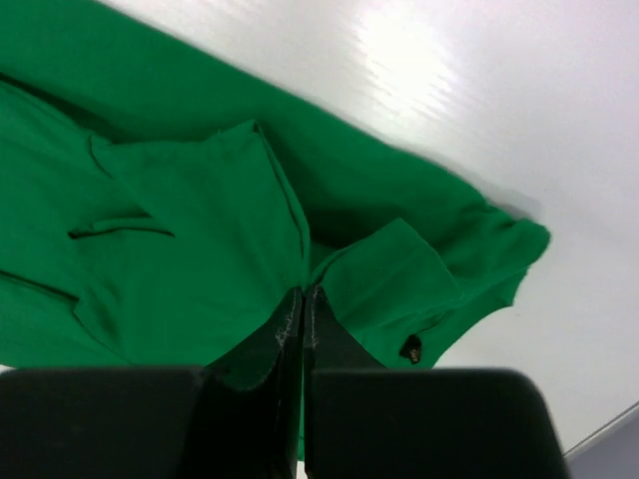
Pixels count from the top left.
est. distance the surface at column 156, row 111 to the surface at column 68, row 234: 3.5in
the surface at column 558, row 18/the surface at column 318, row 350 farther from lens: The surface at column 558, row 18
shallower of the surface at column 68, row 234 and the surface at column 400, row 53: The surface at column 400, row 53
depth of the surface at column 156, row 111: 7.5in
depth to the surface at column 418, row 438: 1.2in
